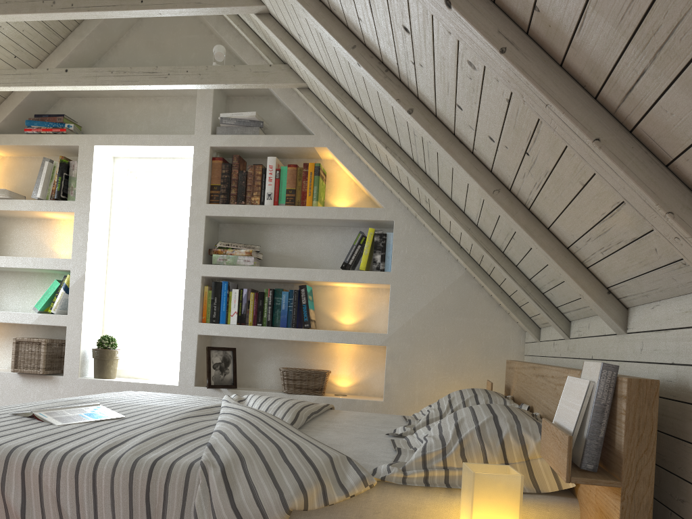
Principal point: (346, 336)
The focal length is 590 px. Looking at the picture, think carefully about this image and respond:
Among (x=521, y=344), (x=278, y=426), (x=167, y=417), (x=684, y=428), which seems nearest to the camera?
(x=684, y=428)

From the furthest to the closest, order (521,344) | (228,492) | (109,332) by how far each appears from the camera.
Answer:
(109,332) → (521,344) → (228,492)

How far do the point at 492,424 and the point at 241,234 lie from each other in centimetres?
241

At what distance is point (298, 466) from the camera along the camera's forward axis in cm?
125

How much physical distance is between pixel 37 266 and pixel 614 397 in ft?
10.9

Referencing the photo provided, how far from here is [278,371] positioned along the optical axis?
3.38 meters

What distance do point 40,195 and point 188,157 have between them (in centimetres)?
87

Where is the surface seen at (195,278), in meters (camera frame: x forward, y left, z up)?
(3.26, 0.83, 0.32)

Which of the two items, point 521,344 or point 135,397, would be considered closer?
point 135,397

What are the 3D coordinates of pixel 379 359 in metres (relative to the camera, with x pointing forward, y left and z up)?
(3.29, -0.19, -0.12)

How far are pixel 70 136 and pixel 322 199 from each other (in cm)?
150

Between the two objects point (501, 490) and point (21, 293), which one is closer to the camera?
point (501, 490)

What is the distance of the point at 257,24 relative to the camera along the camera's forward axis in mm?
2506

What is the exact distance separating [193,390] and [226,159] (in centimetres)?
135

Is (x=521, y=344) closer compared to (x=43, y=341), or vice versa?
(x=521, y=344)

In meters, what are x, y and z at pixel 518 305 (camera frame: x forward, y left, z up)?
(2.50, -0.73, 0.13)

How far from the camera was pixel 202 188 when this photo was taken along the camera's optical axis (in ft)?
10.7

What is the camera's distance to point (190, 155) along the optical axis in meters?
3.46

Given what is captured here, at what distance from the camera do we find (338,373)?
332 centimetres

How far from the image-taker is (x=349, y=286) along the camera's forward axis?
332 cm

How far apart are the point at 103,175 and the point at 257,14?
179 centimetres

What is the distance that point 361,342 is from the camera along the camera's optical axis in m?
3.10

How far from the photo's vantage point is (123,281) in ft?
11.9
